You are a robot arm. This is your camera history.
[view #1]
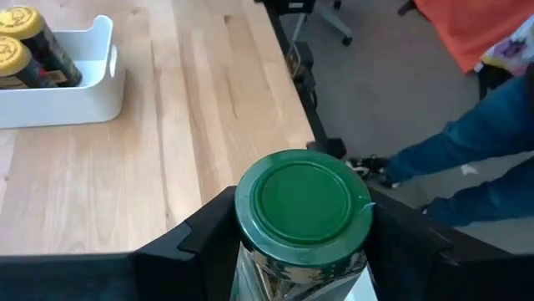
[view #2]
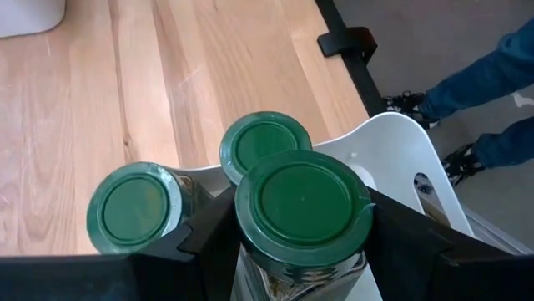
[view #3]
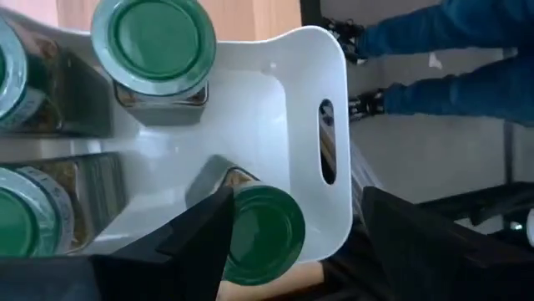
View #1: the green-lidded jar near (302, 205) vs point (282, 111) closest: green-lidded jar near (302, 205)
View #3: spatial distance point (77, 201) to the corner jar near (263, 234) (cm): 7.9
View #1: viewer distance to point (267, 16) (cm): 55.4
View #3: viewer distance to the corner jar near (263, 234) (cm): 11.4
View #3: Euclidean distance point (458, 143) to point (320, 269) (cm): 148.6
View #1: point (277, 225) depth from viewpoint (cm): 8.4
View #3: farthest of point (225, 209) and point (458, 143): point (458, 143)
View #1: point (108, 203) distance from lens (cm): 34.4
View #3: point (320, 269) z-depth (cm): 24.8
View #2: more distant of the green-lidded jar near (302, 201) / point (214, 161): point (214, 161)
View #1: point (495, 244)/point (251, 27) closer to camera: point (251, 27)
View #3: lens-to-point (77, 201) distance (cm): 11.3
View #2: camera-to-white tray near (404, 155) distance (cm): 18.1
